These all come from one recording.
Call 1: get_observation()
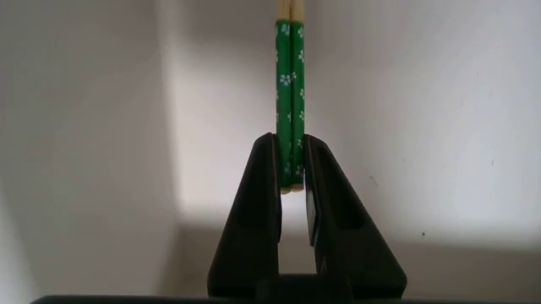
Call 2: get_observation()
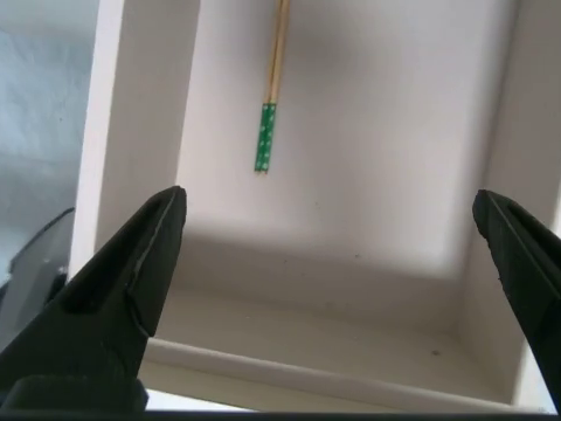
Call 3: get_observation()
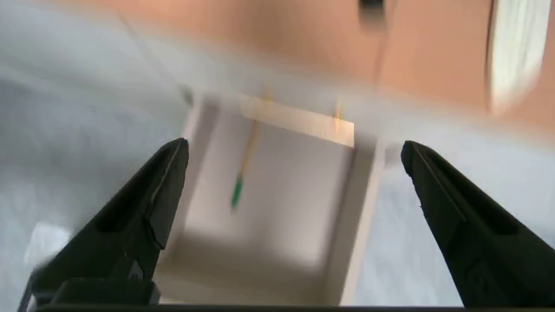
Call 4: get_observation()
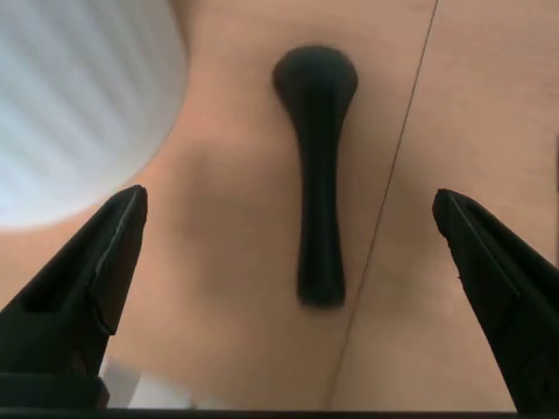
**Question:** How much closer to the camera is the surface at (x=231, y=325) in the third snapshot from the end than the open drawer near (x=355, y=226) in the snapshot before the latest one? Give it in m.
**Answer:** 0.182 metres.

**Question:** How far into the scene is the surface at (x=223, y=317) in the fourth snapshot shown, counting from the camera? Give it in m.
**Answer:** Approx. 0.174 metres.

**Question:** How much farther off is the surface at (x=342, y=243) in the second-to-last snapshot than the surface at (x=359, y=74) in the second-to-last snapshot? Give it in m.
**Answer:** Approx. 0.317 metres.

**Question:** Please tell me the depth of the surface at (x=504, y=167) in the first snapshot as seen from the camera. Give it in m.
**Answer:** Approx. 0.211 metres.

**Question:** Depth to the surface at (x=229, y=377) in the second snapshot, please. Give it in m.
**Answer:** Approx. 0.266 metres.

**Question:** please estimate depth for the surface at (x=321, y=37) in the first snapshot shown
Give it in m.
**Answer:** Approx. 0.184 metres.

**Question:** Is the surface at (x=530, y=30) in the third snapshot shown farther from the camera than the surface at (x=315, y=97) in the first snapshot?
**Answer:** Yes.

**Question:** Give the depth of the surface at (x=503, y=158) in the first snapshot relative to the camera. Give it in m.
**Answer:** Approx. 0.208 metres.

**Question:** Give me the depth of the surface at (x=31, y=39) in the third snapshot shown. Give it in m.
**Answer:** Approx. 0.327 metres.

